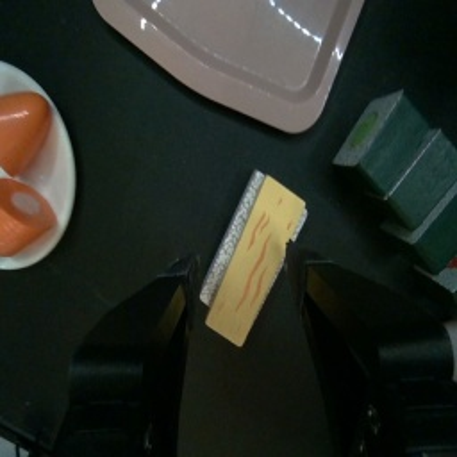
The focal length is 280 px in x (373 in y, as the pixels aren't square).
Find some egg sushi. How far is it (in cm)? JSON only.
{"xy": [256, 281], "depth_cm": 15.7}
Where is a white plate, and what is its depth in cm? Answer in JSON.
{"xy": [65, 191], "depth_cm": 16.6}
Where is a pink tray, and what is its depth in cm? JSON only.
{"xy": [232, 54], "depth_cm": 16.4}
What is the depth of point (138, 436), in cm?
6.6
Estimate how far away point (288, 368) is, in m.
0.19
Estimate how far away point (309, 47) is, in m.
0.16
